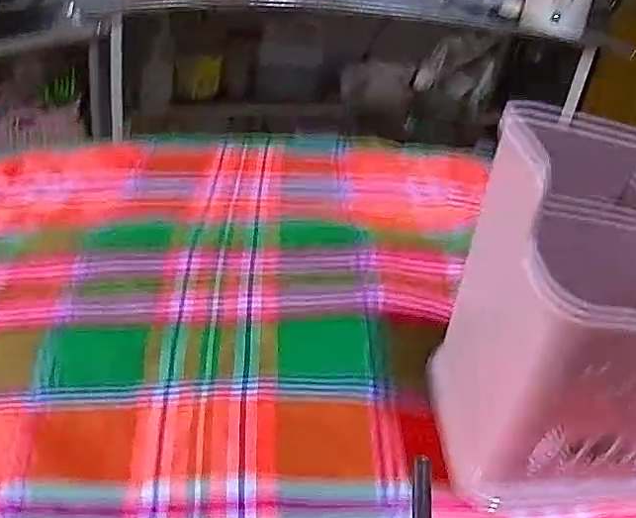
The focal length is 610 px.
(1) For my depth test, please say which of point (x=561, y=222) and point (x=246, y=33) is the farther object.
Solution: point (x=246, y=33)
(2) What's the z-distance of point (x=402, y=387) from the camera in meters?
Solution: roughly 0.284 m
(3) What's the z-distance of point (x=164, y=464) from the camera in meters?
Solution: roughly 0.238 m
